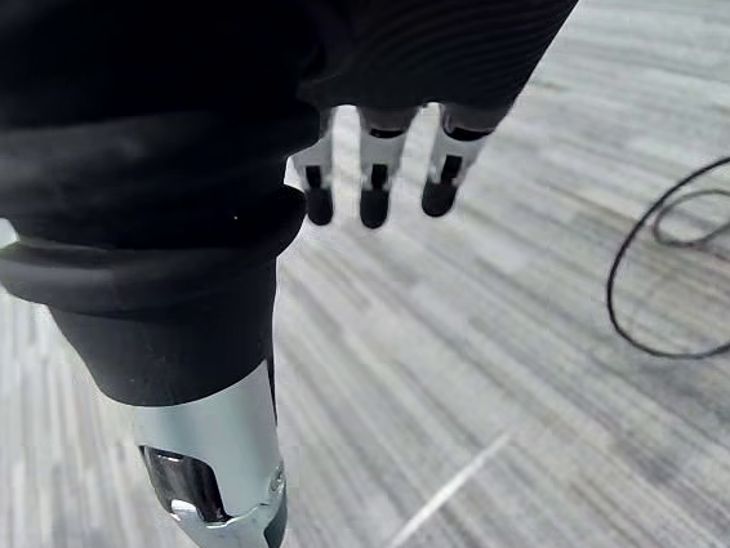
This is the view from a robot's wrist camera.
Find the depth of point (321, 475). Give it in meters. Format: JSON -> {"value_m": 0.566}
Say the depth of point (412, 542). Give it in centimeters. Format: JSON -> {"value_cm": 47.1}
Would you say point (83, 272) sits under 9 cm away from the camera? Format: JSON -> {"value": true}
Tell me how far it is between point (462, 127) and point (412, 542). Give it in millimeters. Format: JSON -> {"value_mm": 508}
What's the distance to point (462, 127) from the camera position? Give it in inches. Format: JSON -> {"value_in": 4.9}
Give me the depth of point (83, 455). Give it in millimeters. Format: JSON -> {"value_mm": 859}
